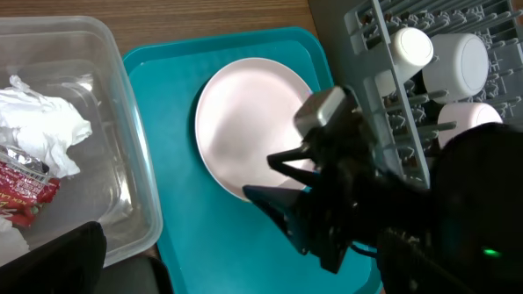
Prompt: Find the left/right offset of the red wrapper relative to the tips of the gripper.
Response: 0.194 m left, more or less.

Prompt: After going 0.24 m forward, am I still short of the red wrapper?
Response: nope

